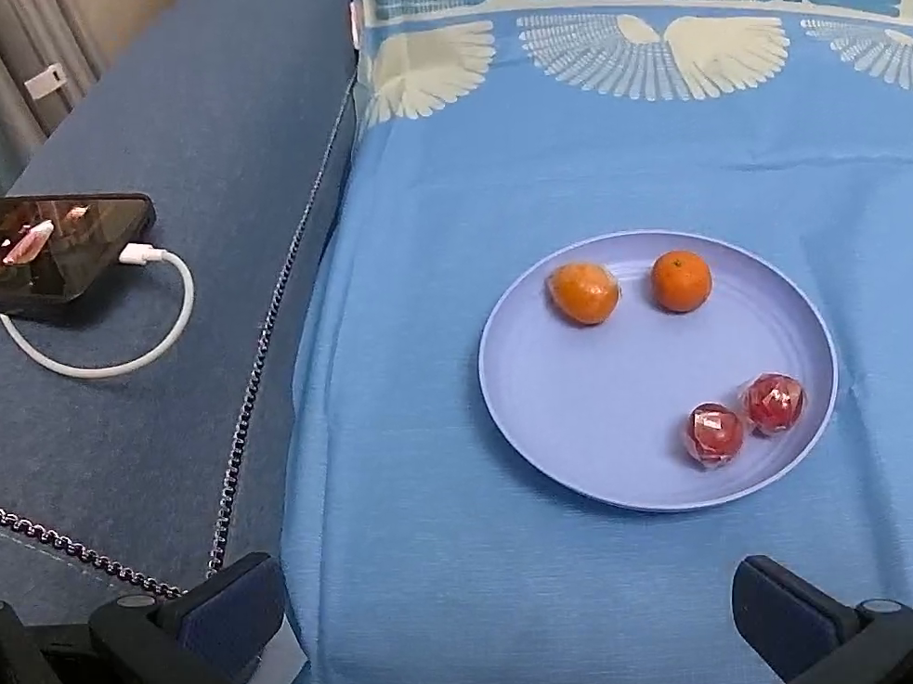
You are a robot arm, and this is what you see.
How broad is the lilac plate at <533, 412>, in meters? 0.199 m
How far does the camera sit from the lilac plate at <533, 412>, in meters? 0.377 m
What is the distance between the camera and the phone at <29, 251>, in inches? 10.6 in
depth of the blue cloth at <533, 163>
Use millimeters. 530 mm
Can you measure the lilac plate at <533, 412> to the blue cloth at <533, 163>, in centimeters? 24.7 cm
